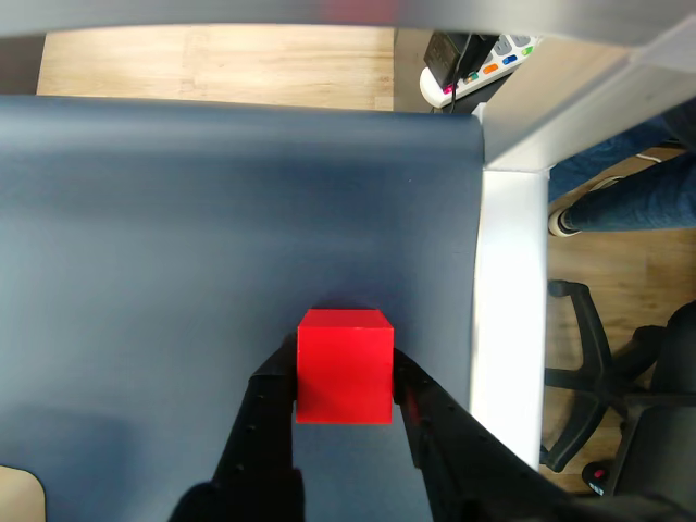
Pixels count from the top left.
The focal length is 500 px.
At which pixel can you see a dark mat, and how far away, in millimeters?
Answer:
(163, 218), 191 mm
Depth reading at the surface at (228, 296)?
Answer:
193 mm
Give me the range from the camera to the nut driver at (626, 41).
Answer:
not visible
